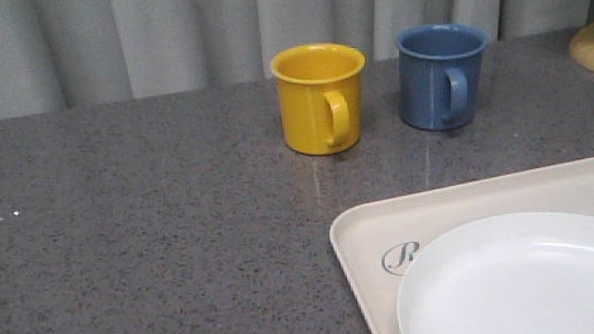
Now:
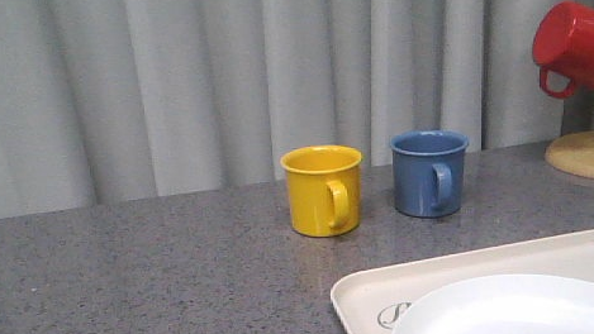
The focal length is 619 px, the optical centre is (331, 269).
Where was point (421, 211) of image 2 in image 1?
[430, 124]
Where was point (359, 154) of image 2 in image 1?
[361, 57]
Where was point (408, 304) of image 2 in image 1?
[416, 244]
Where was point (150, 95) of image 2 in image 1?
out of view
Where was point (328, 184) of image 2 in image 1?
[326, 95]
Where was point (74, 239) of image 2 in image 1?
[43, 154]
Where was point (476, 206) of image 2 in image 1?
[491, 116]
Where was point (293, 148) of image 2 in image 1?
[285, 45]
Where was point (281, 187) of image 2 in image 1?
[272, 89]
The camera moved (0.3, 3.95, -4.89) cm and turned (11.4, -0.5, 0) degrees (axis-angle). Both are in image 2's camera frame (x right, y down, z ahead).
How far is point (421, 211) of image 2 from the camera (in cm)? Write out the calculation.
Same point in image 1: (430, 124)
Lens distortion: small
With the camera's turn undone = (430, 124) rotated by (-11.4, 0.5, 0) degrees = (433, 250)
Shift in y = 250 - 211 = 39 px
Pixels from centre = 250 - 269 = -19 px
Depth = (focal length × move down - pixels from centre × move ahead) / shift = (619 × 3.95 - (-19) × (-4.89)) / 39 = (2445.05 - 92.91) / 39 = 2352.14 / 39 = 60.3 cm
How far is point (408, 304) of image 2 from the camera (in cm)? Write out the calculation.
Same point in image 1: (416, 244)
Lens distortion: small
With the camera's turn undone = (416, 244) rotated by (-11.4, 0.5, 0) degrees = (423, 368)
Shift in y = 368 - 304 = 64 px
Pixels from centre = 368 - 269 = 99 px
Depth = (focal length × move down - pixels from centre × move ahead) / shift = (619 × 3.95 - 99 × (-4.89)) / 64 = (2445.05 - (-484.11)) / 64 = 2929.16 / 64 = 45.8 cm
